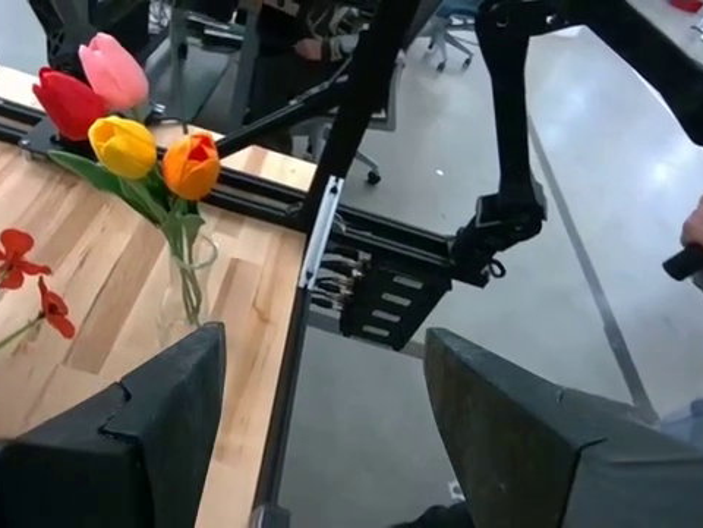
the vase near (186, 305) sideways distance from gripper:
Left: 4.8 inches
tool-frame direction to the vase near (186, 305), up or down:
Down
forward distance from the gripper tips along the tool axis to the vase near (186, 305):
14.5 inches
